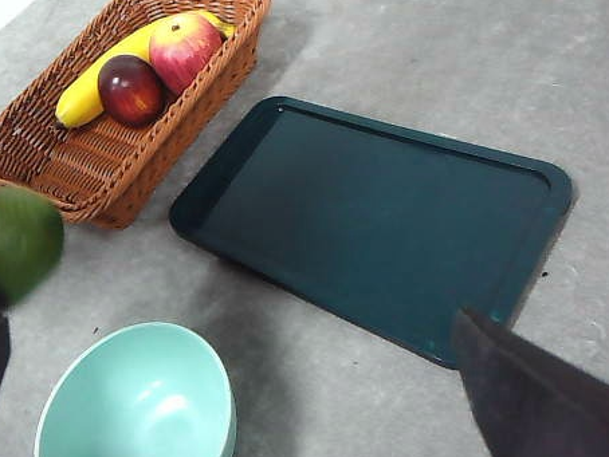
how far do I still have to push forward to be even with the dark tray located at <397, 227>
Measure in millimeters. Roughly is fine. 281 millimeters
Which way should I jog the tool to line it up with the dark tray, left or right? right
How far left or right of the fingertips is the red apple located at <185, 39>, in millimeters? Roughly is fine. left 40 millimeters
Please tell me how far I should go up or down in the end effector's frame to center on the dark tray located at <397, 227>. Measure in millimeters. down 110 millimeters
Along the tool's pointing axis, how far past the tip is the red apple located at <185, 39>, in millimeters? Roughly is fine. 444 millimeters
